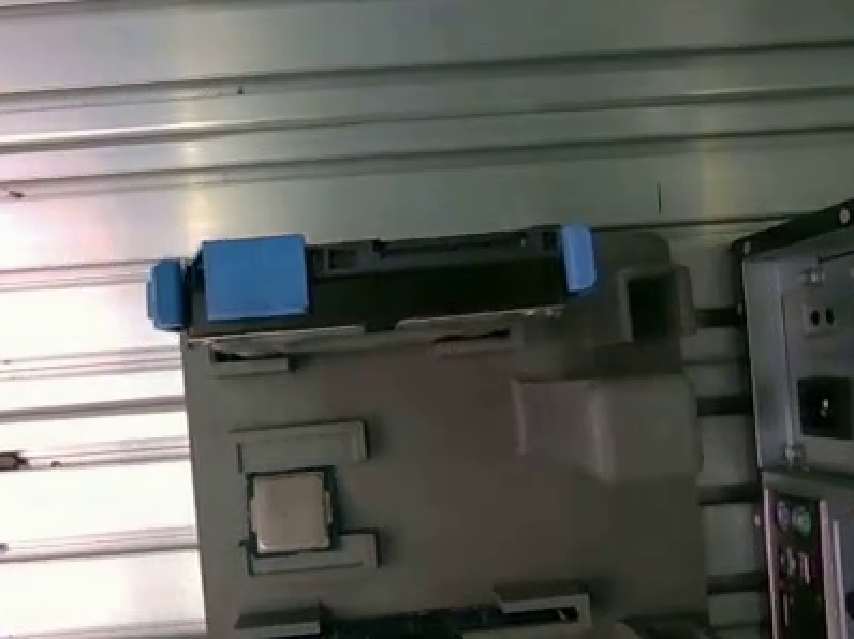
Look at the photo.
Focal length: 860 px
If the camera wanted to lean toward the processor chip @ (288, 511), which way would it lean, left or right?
left

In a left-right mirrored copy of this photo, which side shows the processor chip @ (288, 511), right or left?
right

